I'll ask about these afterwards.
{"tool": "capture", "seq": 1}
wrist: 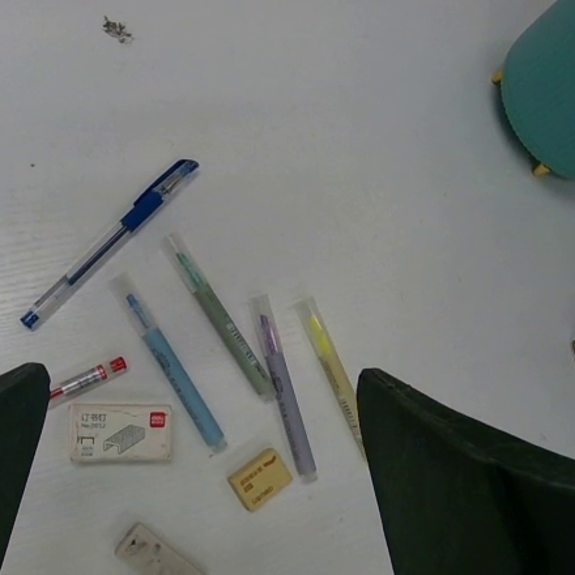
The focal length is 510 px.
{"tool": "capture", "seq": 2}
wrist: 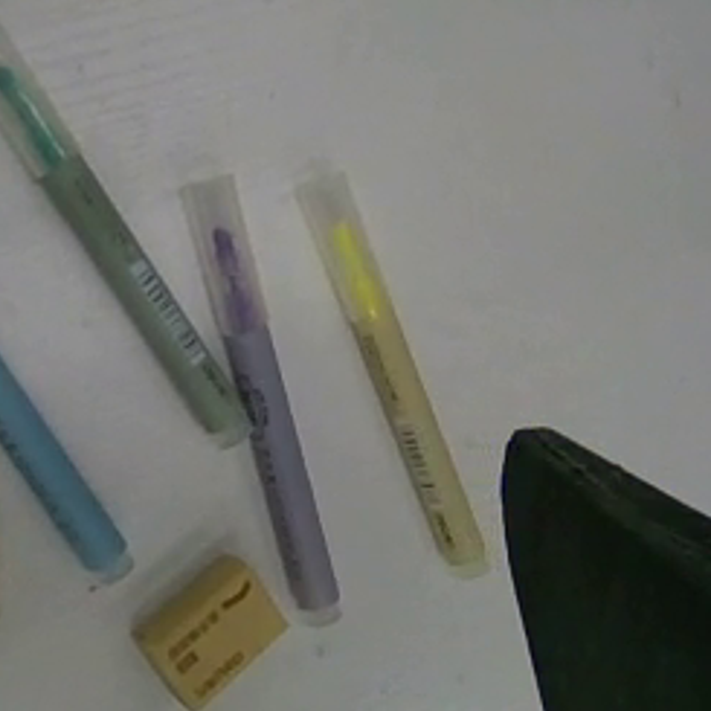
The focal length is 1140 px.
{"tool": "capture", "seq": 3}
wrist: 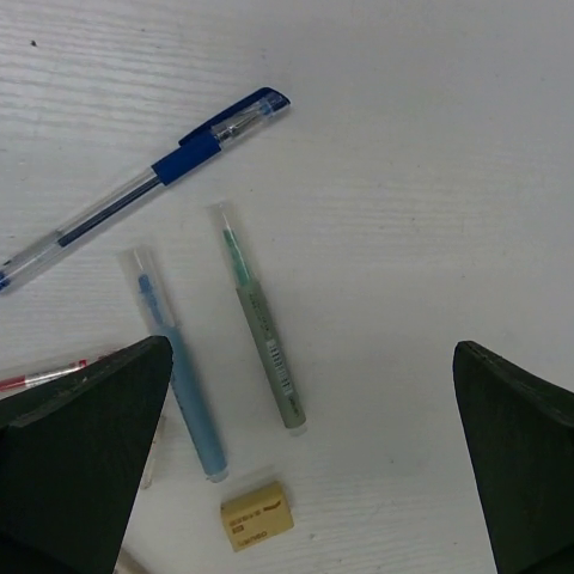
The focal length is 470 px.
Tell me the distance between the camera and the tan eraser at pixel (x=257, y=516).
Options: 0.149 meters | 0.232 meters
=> 0.232 meters
